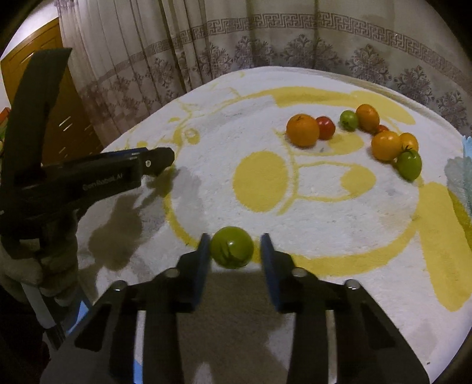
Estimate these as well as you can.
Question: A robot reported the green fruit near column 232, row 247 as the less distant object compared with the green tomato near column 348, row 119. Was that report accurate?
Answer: yes

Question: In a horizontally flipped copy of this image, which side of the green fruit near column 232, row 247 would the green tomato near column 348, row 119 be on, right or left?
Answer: left

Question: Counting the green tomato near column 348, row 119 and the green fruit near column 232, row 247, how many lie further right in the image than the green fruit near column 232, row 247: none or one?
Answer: one

